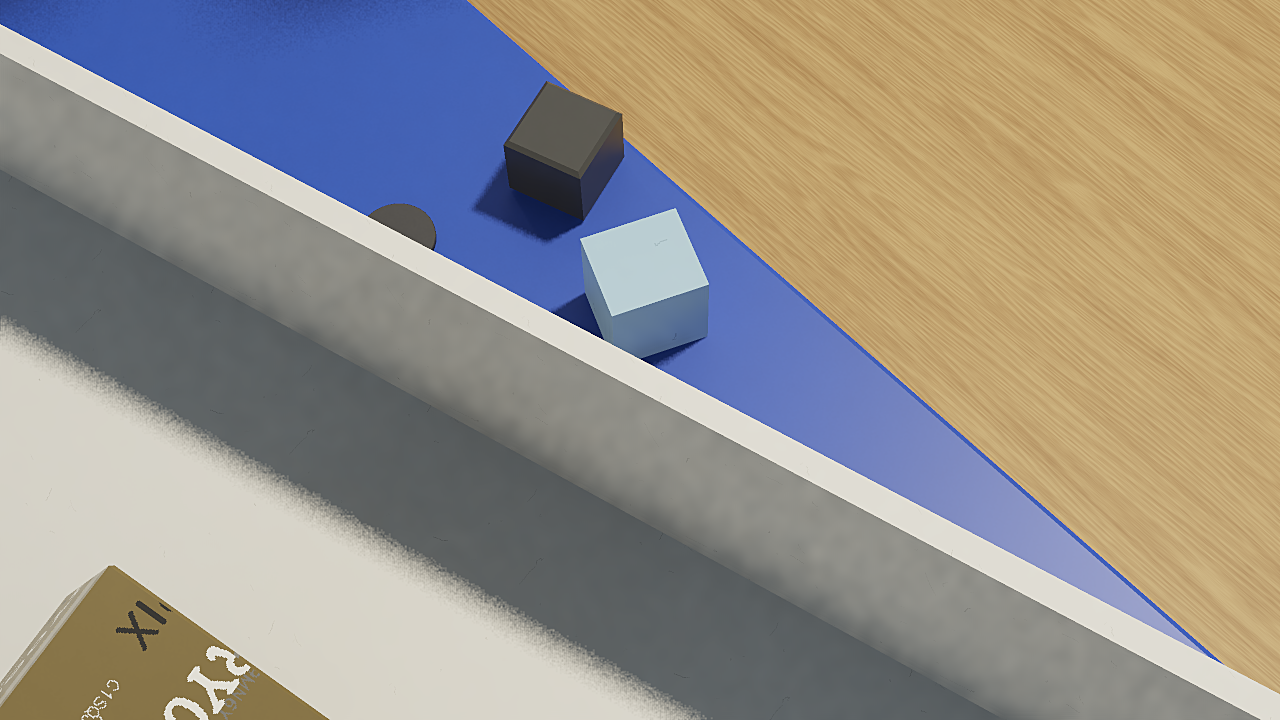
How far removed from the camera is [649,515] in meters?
0.454

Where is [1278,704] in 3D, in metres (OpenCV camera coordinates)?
(0.122, 0.066, 0.363)

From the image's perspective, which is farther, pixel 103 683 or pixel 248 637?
pixel 248 637

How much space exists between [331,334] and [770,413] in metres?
0.111

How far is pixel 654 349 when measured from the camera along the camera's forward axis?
1.589 ft

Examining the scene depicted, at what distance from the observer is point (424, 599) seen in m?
0.452

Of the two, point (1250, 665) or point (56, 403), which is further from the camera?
point (1250, 665)

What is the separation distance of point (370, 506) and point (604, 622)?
0.065 m

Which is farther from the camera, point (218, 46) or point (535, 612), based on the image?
point (218, 46)

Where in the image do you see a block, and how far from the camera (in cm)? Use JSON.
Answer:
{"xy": [646, 285], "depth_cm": 46.5}

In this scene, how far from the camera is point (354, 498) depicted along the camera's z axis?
0.464m

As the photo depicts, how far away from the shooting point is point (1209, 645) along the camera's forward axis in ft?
4.671

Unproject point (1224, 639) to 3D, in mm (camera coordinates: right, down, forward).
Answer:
(438, 209, 1426)

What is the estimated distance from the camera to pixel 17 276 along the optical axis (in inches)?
19.46

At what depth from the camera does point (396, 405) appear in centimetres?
47.5

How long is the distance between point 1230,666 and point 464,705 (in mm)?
1098

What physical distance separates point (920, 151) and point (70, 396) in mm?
1227

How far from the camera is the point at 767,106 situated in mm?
1653
